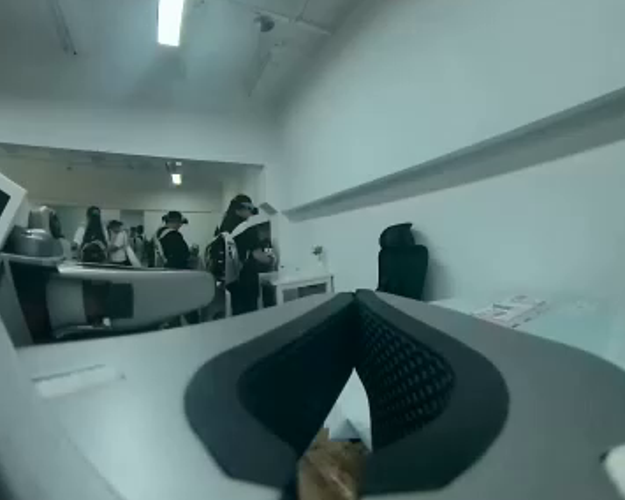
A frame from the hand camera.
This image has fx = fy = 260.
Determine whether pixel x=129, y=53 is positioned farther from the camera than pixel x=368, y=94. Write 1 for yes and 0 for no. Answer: 1
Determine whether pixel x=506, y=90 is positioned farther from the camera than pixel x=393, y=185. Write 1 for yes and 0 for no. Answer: 0
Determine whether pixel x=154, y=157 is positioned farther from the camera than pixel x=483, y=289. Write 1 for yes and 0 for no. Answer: 1
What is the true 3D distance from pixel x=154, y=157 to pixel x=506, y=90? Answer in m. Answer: Best guess: 3.53 m.
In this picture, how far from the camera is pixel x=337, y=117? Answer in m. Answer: Around 2.04 m.
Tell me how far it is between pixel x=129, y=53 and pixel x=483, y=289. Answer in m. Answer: That's roughly 4.14 m.
